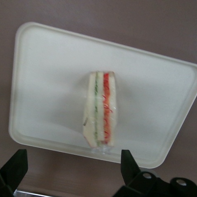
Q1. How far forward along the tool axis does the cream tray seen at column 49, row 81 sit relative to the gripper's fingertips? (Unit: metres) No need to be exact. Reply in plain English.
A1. Depth-wise, along the approach, the cream tray seen at column 49, row 81 lies in front of the fingers by 0.18 m.

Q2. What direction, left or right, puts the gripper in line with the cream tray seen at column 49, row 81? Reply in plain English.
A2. The side of the gripper that the cream tray seen at column 49, row 81 is on is the left.

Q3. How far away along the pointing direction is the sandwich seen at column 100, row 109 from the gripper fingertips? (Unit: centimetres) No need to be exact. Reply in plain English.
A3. Ignoring sideways offset, the sandwich seen at column 100, row 109 is ahead of the fingertips along the gripper's pointing direction by 12 cm.

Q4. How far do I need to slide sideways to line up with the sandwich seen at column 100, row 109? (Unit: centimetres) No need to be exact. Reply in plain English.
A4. Taken left-right from the claw, the sandwich seen at column 100, row 109 is located 4 cm to the right.

